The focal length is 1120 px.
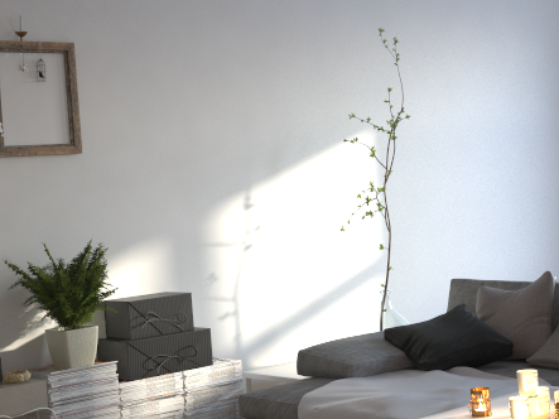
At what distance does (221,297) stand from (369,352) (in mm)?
855

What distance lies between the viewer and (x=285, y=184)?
5.44 metres

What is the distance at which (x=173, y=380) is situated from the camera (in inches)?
184

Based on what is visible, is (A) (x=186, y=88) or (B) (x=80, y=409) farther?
(A) (x=186, y=88)

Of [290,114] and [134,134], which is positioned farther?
[290,114]

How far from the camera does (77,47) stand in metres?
4.73

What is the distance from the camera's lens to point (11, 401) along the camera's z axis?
13.6ft

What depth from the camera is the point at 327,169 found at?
18.4ft

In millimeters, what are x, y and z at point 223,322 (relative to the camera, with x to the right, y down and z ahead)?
(-256, 519, 5167)

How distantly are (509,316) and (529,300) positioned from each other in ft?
0.36

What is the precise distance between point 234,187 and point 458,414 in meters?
2.10

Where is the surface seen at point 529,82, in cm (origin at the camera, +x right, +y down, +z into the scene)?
(149, -76, 667)

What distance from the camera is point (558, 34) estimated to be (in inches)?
271

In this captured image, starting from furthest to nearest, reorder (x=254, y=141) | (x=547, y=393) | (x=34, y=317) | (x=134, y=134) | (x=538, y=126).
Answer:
(x=538, y=126), (x=254, y=141), (x=134, y=134), (x=34, y=317), (x=547, y=393)

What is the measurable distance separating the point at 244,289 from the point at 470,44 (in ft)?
6.94

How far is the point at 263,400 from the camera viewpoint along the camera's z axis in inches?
174

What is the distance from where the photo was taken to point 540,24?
677cm

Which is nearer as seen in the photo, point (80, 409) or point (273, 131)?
point (80, 409)

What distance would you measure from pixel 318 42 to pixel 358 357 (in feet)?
5.87

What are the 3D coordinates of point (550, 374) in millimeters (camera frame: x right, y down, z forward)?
(1061, 643, 4398)

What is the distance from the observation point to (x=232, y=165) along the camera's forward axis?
17.2ft

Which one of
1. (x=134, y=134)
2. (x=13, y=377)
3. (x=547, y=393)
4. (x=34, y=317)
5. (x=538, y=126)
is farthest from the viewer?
(x=538, y=126)

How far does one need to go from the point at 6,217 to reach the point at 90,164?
0.45 m
